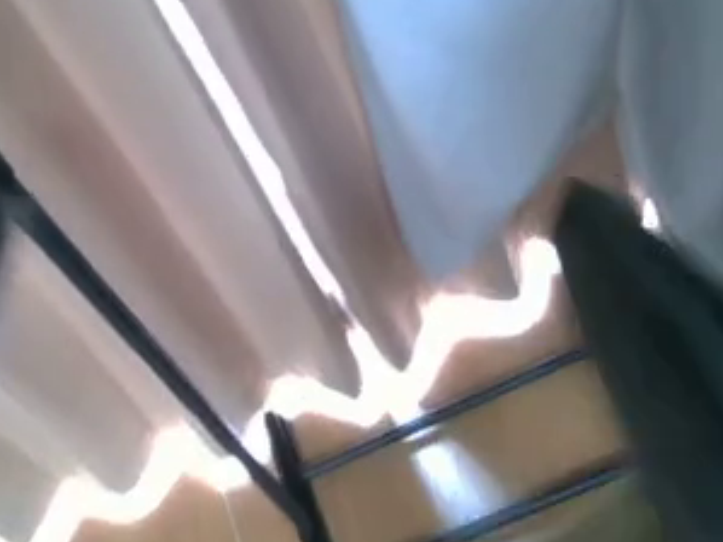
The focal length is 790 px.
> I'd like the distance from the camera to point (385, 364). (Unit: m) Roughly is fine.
The estimated depth of point (385, 364) from the camera is 1.21 m.
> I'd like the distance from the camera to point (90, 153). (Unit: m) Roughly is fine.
The estimated depth of point (90, 153) from the camera is 0.80 m.
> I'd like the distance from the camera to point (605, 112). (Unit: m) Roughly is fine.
The estimated depth of point (605, 112) from the camera is 0.69 m.
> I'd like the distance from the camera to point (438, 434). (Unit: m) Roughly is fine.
The estimated depth of point (438, 434) from the camera is 1.17 m.
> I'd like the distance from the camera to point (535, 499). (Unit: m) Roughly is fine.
The estimated depth of point (535, 499) from the camera is 1.09 m.
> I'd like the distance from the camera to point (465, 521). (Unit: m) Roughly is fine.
The estimated depth of point (465, 521) from the camera is 1.10 m.
